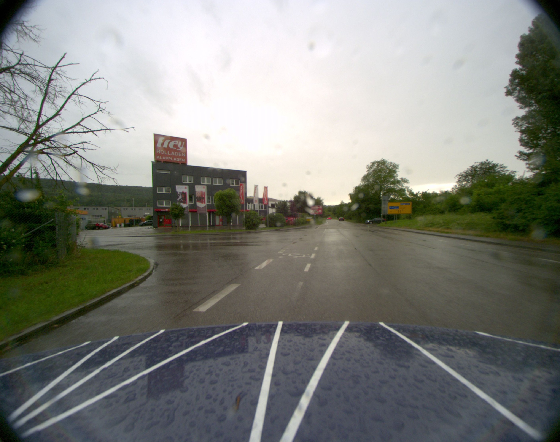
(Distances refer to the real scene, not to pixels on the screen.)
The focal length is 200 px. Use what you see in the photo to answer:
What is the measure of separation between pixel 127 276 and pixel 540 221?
17570 mm

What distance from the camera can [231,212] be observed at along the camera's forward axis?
27922mm

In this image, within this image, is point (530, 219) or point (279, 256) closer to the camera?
point (279, 256)

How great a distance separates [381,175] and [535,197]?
3820cm

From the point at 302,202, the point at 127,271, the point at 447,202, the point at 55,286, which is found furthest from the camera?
the point at 302,202

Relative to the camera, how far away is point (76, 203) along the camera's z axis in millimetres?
8626

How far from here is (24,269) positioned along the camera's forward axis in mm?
6186

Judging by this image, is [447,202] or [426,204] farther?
[426,204]

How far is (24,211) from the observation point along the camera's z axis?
7.66 meters

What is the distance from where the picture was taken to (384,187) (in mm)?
49300

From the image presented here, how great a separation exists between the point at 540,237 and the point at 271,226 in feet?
95.7

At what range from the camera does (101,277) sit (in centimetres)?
599

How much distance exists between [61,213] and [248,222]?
22.0 metres

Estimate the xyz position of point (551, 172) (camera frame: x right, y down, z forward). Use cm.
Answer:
(1535, -288, 1117)

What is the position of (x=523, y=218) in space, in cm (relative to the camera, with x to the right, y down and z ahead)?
(1305, -25, 1058)

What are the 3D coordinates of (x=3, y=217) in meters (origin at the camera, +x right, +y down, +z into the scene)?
(-10.15, -0.21, 7.19)

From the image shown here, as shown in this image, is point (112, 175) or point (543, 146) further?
point (543, 146)

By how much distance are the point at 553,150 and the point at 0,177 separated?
37101 millimetres

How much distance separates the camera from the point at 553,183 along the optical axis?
11745mm

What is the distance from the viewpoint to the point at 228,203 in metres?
27.1

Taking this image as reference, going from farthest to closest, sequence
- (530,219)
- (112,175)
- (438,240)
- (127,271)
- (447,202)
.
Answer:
(447,202), (438,240), (530,219), (112,175), (127,271)

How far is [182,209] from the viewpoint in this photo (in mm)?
25123

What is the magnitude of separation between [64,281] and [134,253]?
20.1ft
